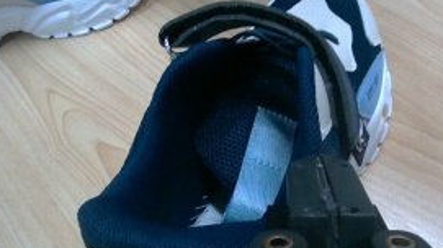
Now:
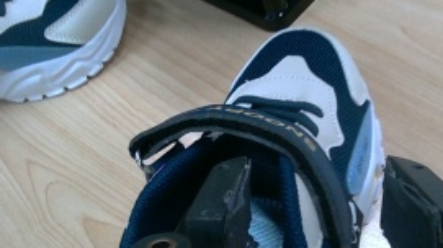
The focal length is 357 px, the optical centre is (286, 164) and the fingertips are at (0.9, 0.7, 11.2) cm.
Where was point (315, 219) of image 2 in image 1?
[327, 106]
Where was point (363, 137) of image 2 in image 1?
[374, 73]
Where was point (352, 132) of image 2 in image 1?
[364, 65]
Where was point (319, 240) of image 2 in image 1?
[329, 125]
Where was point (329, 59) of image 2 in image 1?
[348, 3]
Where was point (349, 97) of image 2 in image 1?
[364, 36]
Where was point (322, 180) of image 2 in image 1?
[336, 69]
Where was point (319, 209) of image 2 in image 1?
[331, 98]
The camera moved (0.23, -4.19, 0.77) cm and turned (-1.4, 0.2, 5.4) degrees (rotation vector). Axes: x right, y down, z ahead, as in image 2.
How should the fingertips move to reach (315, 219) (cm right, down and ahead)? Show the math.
Match in image 1: (327, 106)
Lens distortion: small
With the camera's turn undone = (327, 106) rotated by (1.4, -0.2, -5.4) degrees = (320, 93)
Parallax in y = 93 − 219 = -126 px
Pixels from centre = 93 − 164 = -71 px
Depth = (focal length × move down − pixels from centre × move ahead) ÷ parallax = (357 × (-4.19) − (-71) × 0.77) ÷ (-126) = (-1495.83 − (-54.67)) ÷ (-126) = -1441.16 ÷ (-126) = 11.4 cm
Right of the camera = (x − centre x) × depth ÷ focal length = (315 − 286) × 11.4 ÷ 357 = 0.9 cm
Down from the camera = (y − centre y) × depth ÷ focal length = (219 − 164) × 11.4 ÷ 357 = 1.8 cm
From the fingertips = (right, down, depth) − fingertips = (0.9, 1.8, 11.4) − (0.9, 0.7, 11.2) = (0.0, 1.1, 0.2) cm
Between the fingers? maybe
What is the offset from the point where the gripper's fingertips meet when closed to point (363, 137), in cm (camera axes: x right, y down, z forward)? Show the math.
Match in image 1: (374, 73)
Lens distortion: small
With the camera's turn undone = (374, 73) rotated by (1.4, -0.2, -5.4) degrees = (364, 56)
Parallax in y = 56 − 137 = -81 px
Pixels from centre = 56 − 164 = -108 px
Depth = (focal length × move down − pixels from centre × move ahead) ÷ parallax = (357 × (-4.19) − (-108) × 0.77) ÷ (-81) = (-1495.83 − (-83.16)) ÷ (-81) = -1412.67 ÷ (-81) = 17.4 cm
Right of the camera = (x − centre x) × depth ÷ focal length = (363 − 286) × 17.4 ÷ 357 = 3.8 cm
Down from the camera = (y − centre y) × depth ÷ focal length = (137 − 164) × 17.4 ÷ 357 = -1.3 cm
From the fingertips = (right, down, depth) − fingertips = (3.8, -1.3, 17.4) − (0.9, 0.7, 11.2) = (2.9, -2.0, 6.2) cm
Between the fingers? no
